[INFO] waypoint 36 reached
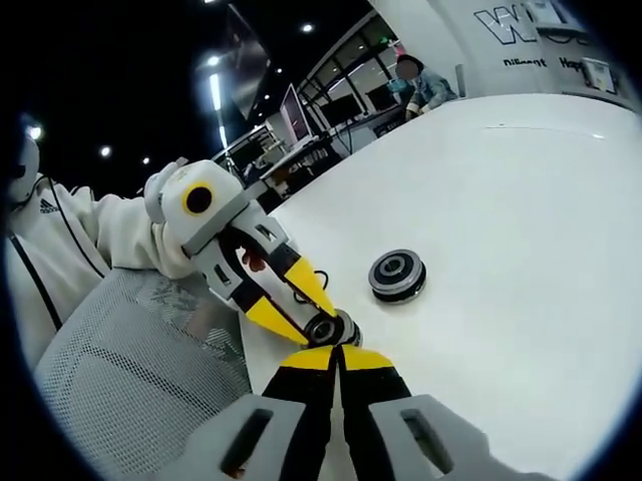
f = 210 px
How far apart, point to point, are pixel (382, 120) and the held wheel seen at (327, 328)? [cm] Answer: 217.4
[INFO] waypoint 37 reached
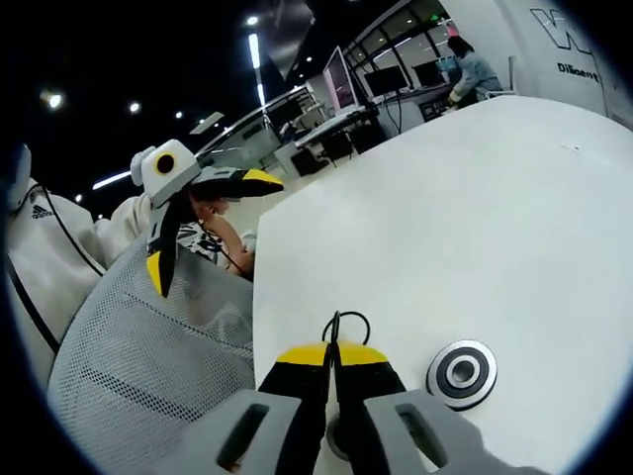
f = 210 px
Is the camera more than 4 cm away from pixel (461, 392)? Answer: Yes.
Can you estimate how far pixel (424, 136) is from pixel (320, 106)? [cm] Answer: 384.7
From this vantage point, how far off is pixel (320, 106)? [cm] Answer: 344.3
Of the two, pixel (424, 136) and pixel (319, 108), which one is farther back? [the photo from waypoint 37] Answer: pixel (319, 108)
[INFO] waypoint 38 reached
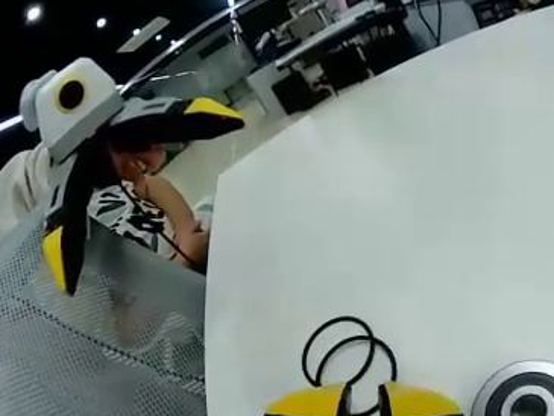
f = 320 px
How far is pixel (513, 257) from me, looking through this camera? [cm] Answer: 12.6
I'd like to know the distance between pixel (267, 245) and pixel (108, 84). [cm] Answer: 19.8
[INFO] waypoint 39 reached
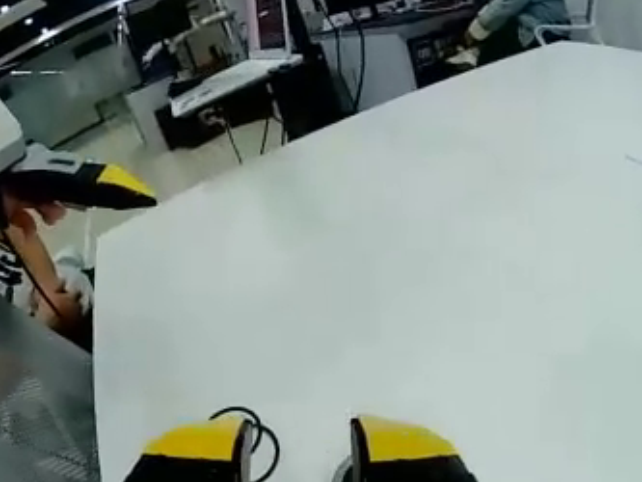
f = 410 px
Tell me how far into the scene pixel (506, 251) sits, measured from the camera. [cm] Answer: 30.1
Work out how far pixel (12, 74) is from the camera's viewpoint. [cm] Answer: 378.3
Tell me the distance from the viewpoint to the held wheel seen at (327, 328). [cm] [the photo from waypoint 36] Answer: 13.4
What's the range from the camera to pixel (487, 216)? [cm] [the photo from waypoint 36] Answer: 15.2
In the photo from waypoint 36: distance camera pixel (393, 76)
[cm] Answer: 250.4
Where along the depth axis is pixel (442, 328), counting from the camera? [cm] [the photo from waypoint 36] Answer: 10.9
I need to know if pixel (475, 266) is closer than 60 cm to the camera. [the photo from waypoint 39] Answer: Yes.
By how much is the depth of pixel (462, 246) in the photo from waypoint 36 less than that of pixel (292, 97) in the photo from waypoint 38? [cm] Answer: 354.9
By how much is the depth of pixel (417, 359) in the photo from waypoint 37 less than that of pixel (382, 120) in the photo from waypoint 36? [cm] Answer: 168.4
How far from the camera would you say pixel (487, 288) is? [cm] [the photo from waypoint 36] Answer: 10.9
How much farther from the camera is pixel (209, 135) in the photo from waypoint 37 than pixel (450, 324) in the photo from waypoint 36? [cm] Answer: 409.8
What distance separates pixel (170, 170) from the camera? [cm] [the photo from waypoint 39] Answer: 322.7
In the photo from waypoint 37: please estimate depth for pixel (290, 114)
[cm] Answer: 308.2
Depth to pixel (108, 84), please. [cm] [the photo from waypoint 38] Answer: 22.8
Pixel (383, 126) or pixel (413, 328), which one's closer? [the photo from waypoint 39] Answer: pixel (413, 328)
